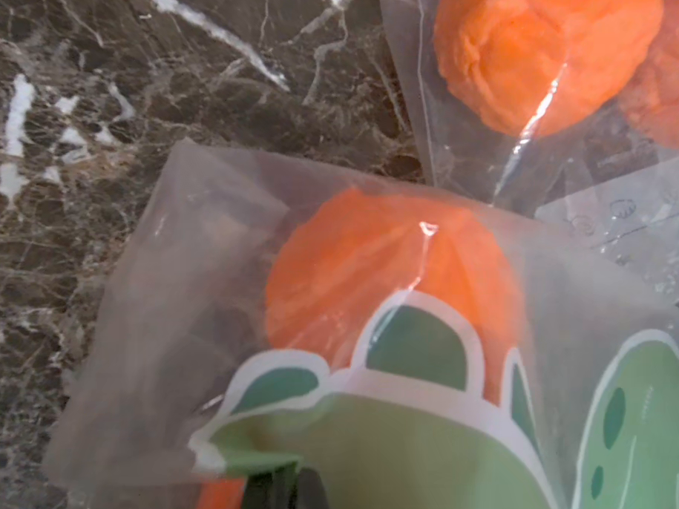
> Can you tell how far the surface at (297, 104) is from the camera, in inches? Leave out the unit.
7.2
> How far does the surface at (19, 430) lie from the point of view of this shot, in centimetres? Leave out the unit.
13.7
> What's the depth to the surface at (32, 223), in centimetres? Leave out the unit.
14.4
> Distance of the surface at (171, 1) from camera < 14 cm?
no
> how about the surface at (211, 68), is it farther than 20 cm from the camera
no
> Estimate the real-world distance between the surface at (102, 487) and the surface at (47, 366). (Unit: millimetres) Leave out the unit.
37
